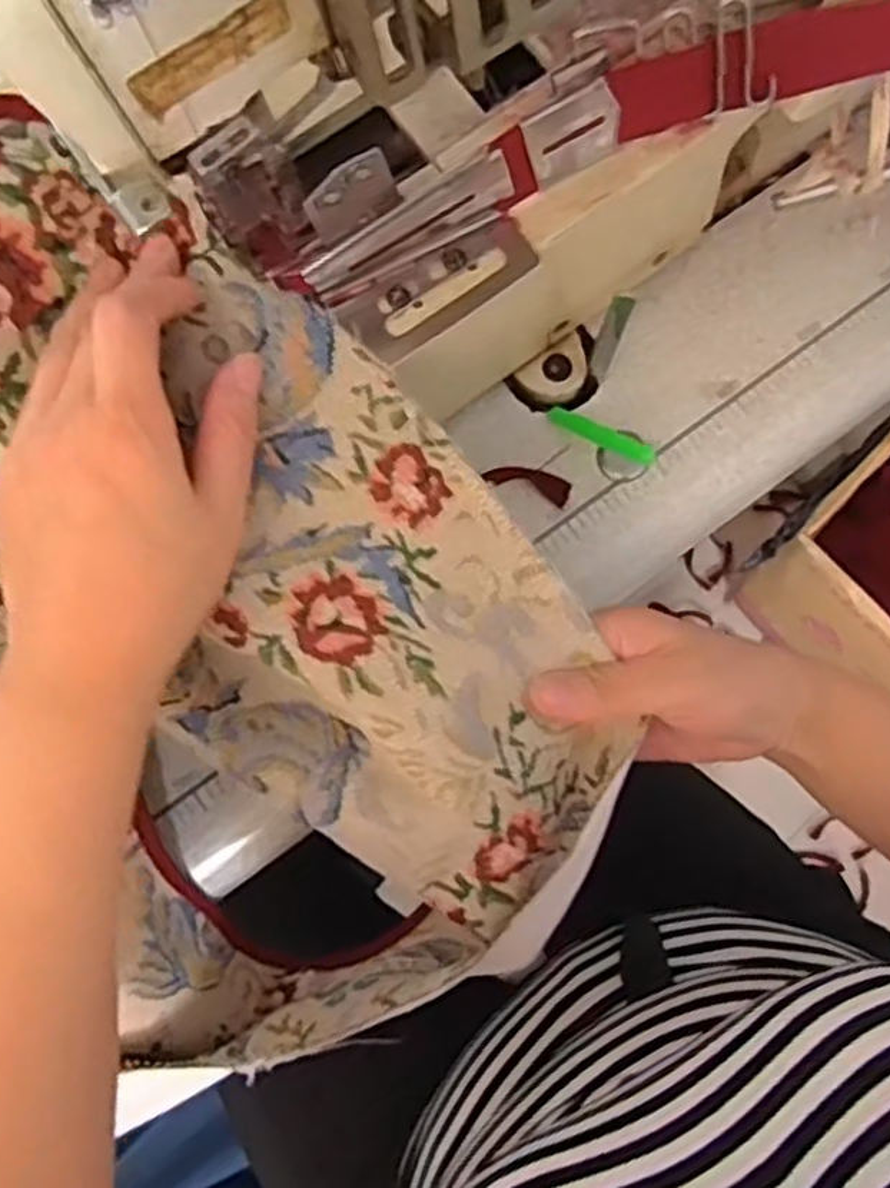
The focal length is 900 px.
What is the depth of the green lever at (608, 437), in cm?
41.3
